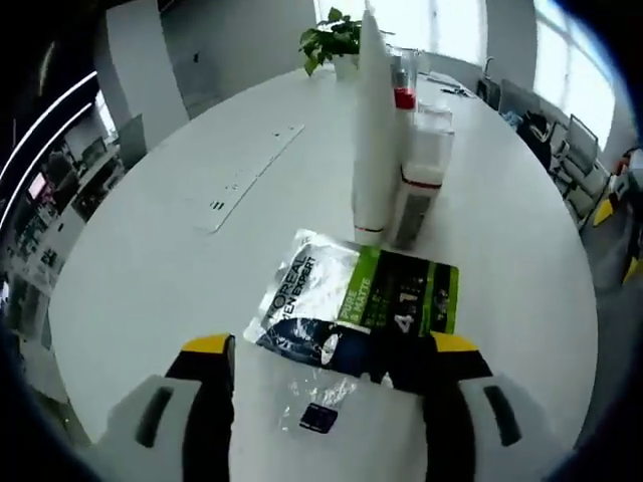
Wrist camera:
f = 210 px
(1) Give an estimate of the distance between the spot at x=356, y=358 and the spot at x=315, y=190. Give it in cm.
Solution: Roughly 18.4 cm.
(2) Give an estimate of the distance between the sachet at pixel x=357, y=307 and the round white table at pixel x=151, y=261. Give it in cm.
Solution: Roughly 25.3 cm.
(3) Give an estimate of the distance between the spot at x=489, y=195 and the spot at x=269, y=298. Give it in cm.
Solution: Roughly 29.7 cm.
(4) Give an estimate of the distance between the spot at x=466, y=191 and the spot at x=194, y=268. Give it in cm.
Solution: Roughly 33.7 cm.
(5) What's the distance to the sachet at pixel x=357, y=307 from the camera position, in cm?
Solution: About 15.2 cm from the camera.
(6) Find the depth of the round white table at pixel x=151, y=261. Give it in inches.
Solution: It's roughly 8.0 in from the lens.
